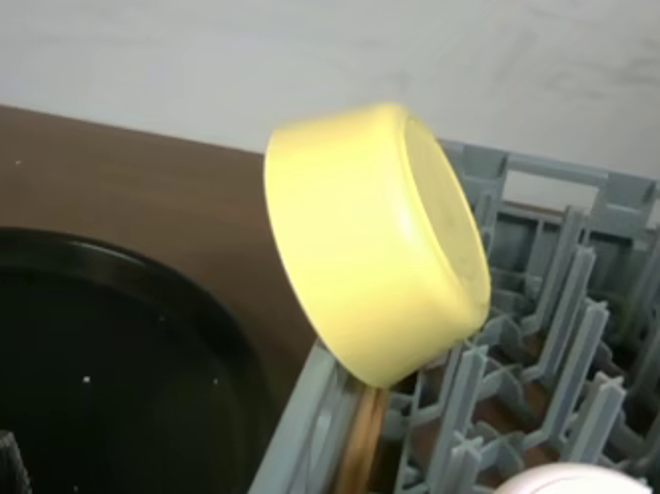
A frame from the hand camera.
need to line the fingers up with the yellow bowl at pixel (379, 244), which way, left or right?
right
What's the distance to the yellow bowl from the camera position (mm)?
204
